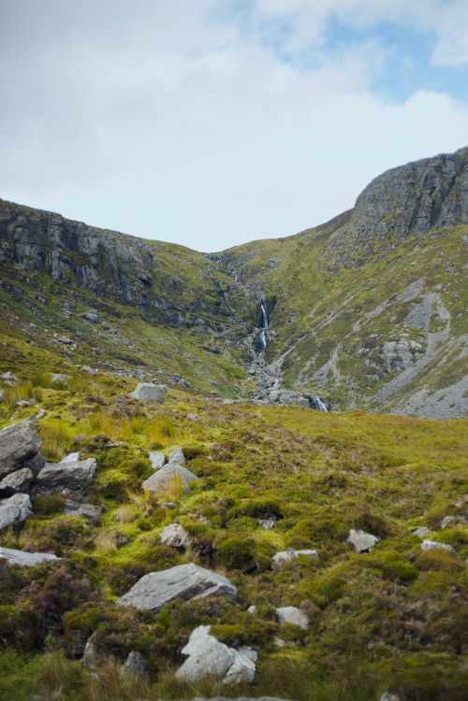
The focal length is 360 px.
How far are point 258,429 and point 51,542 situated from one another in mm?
17471

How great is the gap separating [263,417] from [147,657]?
2653 cm

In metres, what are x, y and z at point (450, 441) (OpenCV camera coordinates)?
(17.21, 7.25, 28.89)

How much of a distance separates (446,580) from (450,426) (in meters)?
30.7

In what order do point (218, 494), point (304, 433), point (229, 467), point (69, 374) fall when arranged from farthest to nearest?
point (69, 374) > point (304, 433) > point (229, 467) > point (218, 494)

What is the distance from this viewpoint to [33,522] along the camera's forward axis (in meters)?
11.3

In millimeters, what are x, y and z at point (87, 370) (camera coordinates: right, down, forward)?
(-21012, 2887, 52188)

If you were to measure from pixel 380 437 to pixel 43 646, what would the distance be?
89.1 ft

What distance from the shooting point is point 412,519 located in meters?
14.8

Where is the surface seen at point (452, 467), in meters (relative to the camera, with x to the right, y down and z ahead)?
(12.82, 6.89, 21.34)

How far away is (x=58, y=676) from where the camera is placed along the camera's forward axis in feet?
21.9

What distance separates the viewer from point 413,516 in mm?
15055

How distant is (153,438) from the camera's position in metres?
20.2

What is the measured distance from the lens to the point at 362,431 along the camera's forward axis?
31.8 metres

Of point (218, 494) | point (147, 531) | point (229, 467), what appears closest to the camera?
point (147, 531)

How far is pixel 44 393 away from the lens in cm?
2569

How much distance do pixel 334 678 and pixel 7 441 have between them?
41.4ft

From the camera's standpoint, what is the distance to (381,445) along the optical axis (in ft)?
89.8

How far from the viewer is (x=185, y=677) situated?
6895 mm

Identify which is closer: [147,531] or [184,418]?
[147,531]

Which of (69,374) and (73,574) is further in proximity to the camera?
(69,374)

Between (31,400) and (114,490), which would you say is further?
(31,400)

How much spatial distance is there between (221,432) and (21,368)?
94.4ft
